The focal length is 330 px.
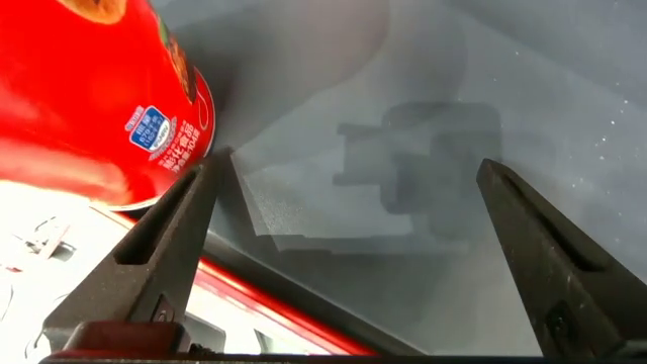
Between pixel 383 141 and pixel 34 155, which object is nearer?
pixel 34 155

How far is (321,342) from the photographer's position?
124 millimetres

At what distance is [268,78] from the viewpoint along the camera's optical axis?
14.1cm

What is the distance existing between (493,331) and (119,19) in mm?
155

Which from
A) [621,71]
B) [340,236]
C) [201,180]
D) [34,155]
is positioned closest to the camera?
[34,155]

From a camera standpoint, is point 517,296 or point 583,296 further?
point 517,296

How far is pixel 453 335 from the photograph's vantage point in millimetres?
128

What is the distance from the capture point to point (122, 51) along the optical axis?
73 mm

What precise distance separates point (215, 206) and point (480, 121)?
11.8cm

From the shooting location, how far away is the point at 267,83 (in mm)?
141

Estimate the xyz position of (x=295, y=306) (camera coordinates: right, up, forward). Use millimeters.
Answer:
(-11, -47, 127)

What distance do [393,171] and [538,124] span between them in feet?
0.231

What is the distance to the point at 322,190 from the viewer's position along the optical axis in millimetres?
134

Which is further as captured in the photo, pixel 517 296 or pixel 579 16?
pixel 579 16

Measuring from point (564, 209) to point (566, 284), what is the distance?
3.18 inches

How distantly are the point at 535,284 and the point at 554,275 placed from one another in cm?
1.0

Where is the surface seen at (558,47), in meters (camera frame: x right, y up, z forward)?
(0.110, 0.064, 0.157)

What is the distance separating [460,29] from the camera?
0.154 m

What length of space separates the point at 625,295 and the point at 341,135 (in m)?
0.099

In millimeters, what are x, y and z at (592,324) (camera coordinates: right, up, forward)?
(56, -29, 69)

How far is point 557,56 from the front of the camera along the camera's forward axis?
0.156m

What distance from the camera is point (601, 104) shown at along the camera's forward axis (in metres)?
0.153

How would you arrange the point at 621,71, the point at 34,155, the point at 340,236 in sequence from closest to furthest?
the point at 34,155, the point at 340,236, the point at 621,71
